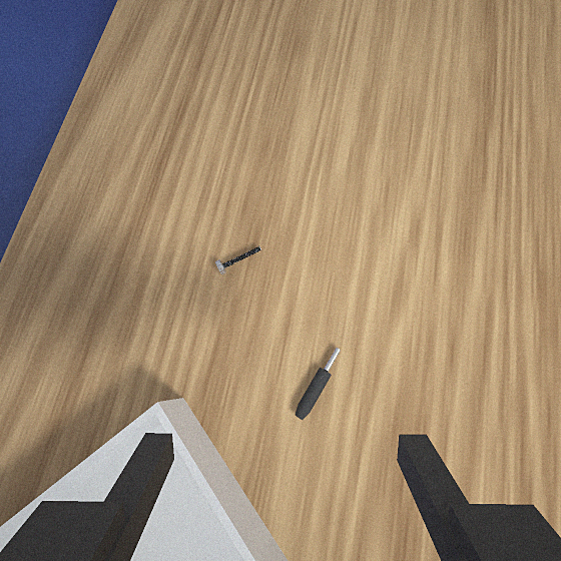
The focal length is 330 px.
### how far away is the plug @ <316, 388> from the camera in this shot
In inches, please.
8.7 in

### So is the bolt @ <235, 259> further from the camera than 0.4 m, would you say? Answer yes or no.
No

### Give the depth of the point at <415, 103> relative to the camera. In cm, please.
28.8 cm

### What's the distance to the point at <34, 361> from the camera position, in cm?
25.4 cm

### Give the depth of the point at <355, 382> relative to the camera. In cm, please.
22.9 cm

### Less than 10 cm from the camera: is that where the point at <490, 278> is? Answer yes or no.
No

